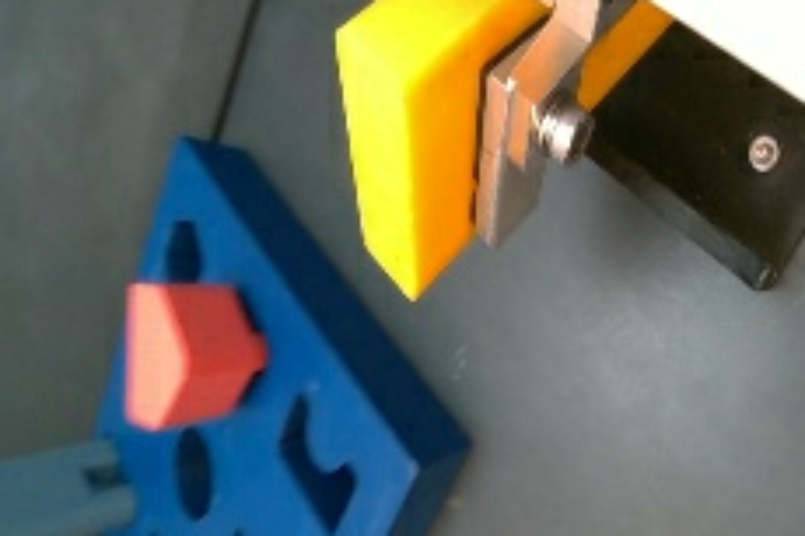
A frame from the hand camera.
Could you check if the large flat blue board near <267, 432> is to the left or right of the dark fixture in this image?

Left

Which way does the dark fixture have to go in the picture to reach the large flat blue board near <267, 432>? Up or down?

Down

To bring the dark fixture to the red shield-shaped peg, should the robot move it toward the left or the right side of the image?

Left

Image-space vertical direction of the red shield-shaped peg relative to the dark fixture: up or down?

Down

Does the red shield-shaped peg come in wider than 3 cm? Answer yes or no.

Yes

